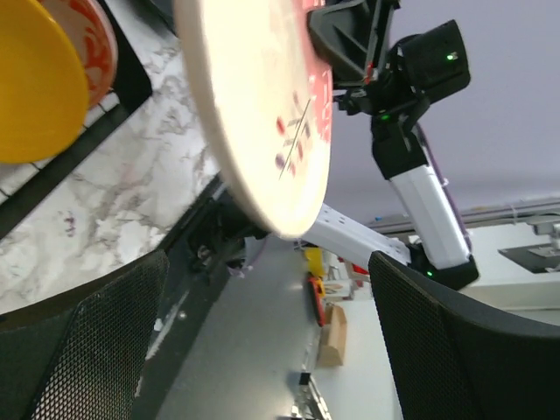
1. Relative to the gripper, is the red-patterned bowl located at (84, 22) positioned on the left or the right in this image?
Left
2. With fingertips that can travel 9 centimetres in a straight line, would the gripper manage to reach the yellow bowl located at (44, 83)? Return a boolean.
False
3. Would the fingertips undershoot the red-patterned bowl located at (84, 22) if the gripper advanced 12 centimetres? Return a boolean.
True
